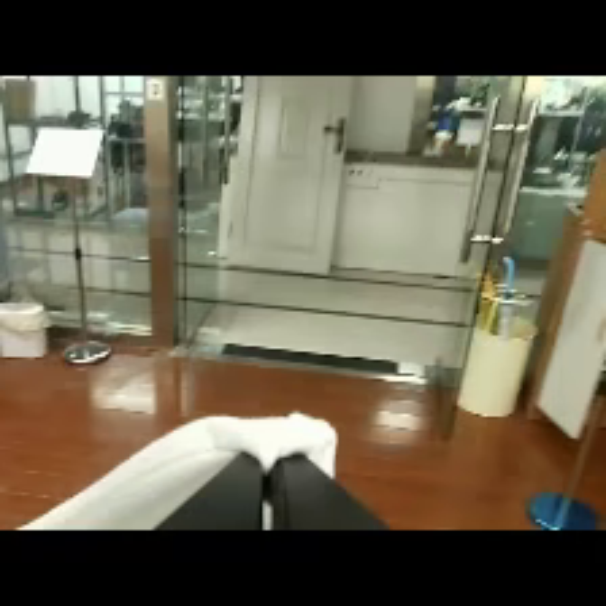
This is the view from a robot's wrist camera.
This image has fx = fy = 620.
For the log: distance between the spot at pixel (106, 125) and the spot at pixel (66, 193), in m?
0.32
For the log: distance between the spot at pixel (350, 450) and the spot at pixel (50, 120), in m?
1.63
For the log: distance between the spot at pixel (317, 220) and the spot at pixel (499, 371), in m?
0.93
